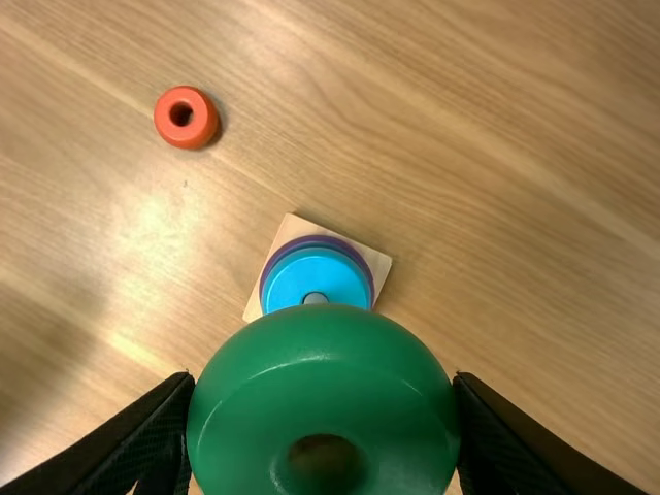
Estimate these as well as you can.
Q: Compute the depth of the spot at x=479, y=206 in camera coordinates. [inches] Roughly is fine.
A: 12 in.
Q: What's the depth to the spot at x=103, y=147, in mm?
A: 297 mm.
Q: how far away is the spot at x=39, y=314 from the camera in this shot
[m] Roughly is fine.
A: 0.31 m.
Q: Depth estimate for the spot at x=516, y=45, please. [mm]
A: 290 mm.
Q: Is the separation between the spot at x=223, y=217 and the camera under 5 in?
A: No.
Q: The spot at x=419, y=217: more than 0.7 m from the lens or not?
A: No.
